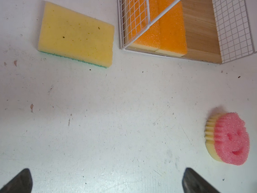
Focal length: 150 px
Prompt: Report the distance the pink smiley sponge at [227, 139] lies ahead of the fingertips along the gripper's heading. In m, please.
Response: ~0.181 metres

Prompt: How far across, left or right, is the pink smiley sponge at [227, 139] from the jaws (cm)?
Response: Right: 25.9 centimetres

